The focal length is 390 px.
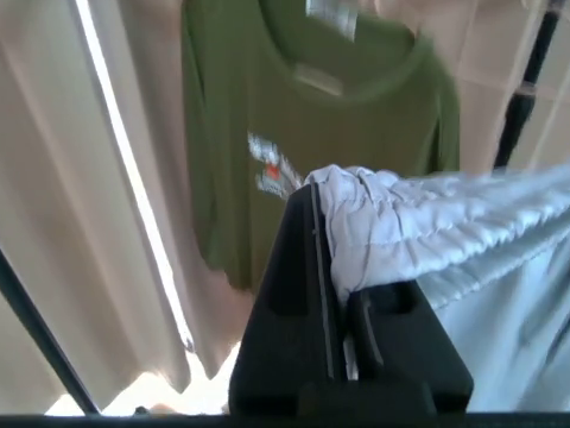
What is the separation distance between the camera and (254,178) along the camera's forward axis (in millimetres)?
544

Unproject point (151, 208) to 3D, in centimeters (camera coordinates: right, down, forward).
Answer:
(-22.6, -0.9, 66.5)

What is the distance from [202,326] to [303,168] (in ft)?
1.883

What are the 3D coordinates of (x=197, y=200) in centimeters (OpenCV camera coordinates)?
(-15.6, -2.5, 70.1)

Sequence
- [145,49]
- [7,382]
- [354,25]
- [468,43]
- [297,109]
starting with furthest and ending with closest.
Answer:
1. [7,382]
2. [468,43]
3. [145,49]
4. [297,109]
5. [354,25]

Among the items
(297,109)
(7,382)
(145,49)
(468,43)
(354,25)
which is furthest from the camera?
(7,382)

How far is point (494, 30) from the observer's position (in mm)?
686

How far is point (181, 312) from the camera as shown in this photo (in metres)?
0.844

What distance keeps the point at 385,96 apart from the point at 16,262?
2.146ft

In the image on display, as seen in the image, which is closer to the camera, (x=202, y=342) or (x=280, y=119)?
(x=280, y=119)

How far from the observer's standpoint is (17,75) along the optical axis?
0.539 meters

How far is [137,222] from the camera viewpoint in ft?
2.203

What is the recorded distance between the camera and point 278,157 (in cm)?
49.2

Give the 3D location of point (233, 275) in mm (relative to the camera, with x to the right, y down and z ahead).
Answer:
(-101, 119, 764)

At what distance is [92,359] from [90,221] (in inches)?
14.77

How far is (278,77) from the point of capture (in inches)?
16.71

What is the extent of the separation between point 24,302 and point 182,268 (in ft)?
0.969

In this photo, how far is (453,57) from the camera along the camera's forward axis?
2.325ft

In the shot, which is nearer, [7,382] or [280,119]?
[280,119]

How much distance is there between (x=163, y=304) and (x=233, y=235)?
0.842 feet

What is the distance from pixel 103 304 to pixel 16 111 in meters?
0.436

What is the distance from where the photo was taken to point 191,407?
3.349 ft

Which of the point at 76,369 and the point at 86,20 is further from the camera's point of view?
the point at 76,369
